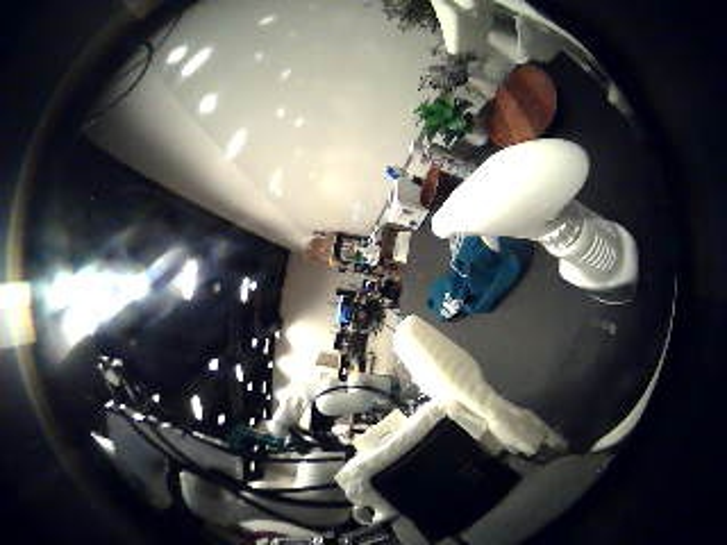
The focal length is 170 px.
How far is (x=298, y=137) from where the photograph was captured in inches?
32.92

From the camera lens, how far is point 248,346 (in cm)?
403.4

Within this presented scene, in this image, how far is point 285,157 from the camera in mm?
1039

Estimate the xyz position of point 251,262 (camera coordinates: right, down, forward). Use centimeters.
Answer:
(-295.5, -19.2, 406.2)

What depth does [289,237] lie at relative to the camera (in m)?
3.876

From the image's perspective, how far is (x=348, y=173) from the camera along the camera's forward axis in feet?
3.818

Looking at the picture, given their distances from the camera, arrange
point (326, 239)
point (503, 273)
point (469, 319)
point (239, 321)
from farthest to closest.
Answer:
1. point (239, 321)
2. point (326, 239)
3. point (469, 319)
4. point (503, 273)

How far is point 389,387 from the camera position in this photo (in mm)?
579

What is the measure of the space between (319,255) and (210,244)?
239.0cm

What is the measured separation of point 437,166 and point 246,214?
3206 millimetres

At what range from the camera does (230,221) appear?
3113 mm

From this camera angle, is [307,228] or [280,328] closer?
[307,228]

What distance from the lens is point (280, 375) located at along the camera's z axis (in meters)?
5.084

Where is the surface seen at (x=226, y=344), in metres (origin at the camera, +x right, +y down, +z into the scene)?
(-3.241, 1.777, 3.174)

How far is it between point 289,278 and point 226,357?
3.348 metres

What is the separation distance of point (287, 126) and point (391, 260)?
1.420m

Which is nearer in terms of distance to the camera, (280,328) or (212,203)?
(212,203)

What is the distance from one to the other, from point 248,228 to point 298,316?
335.7cm

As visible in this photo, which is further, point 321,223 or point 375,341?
point 375,341

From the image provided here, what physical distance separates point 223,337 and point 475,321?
4684mm

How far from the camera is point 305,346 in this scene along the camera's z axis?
5.325 metres

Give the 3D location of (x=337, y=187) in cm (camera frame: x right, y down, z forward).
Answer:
(-21.4, -70.8, 138.1)

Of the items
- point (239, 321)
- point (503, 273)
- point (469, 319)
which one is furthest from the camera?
point (239, 321)
